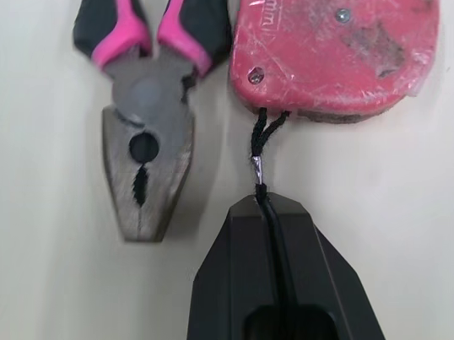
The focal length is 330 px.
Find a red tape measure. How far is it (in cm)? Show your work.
Position in the image: (335, 39)
Edge pixels: (233, 46), (436, 46)
Apparent size = 436 - 233 = 203 px
Real size ≈ 5.7 cm
Depth = focal length · real size / apparent size = 330 · 5.7 / 203 = 9.3 cm
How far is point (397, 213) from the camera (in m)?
0.101
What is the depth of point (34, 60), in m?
0.114
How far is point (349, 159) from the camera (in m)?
0.103
